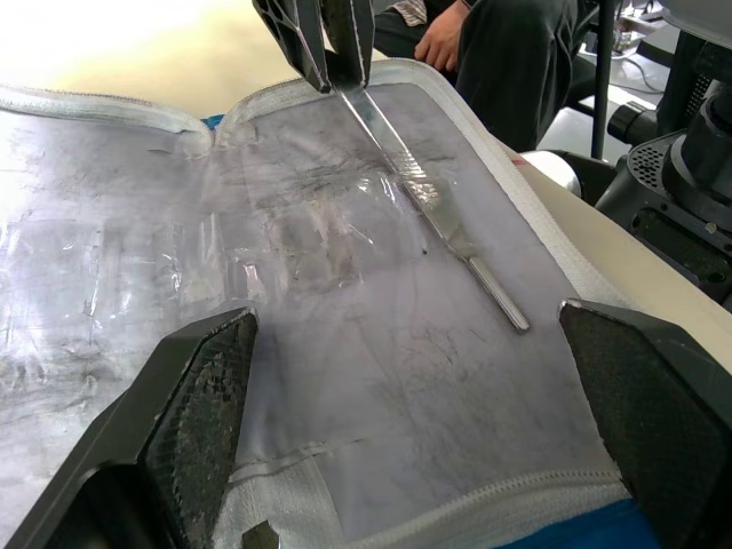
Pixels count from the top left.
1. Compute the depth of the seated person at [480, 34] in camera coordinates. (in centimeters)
83.3 cm, roughly.
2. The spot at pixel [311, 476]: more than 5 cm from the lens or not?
Yes
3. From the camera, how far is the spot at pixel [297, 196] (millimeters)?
About 130 mm.
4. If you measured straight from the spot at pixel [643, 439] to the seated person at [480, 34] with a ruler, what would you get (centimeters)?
About 90.6 cm, straight-line.
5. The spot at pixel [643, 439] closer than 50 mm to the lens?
No
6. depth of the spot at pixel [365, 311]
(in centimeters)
Estimated at 10.4 cm.
